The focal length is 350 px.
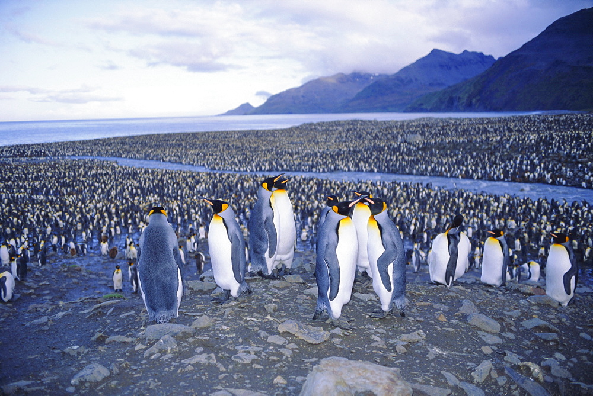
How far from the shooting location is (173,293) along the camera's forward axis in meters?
4.07

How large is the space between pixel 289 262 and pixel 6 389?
396 cm

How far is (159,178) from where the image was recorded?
21.1 m

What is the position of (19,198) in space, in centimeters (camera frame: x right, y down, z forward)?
(-1292, 0, 1636)

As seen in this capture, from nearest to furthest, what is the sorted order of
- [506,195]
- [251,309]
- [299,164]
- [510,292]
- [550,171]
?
[251,309], [510,292], [506,195], [550,171], [299,164]

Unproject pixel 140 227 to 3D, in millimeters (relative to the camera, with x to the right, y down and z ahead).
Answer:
(-4972, 925, 11148)

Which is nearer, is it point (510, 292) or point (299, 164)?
point (510, 292)

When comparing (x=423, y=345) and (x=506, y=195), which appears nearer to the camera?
(x=423, y=345)

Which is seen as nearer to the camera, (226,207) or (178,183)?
(226,207)

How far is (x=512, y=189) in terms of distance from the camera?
16859 mm

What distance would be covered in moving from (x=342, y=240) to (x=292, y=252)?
2.16 metres

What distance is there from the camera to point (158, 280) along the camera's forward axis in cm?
399

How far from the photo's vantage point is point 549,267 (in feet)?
17.9

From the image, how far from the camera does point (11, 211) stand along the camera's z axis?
13.1m

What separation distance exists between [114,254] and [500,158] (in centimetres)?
2175

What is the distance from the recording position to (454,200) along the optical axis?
13.5 metres

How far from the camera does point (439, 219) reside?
451 inches

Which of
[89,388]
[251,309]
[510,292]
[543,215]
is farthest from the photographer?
[543,215]

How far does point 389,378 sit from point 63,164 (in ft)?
102

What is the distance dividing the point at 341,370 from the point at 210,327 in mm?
1645

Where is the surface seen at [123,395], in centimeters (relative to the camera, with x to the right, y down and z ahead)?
(-133, 152, 269)

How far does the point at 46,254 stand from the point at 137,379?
8267 millimetres

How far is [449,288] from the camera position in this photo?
18.4 feet
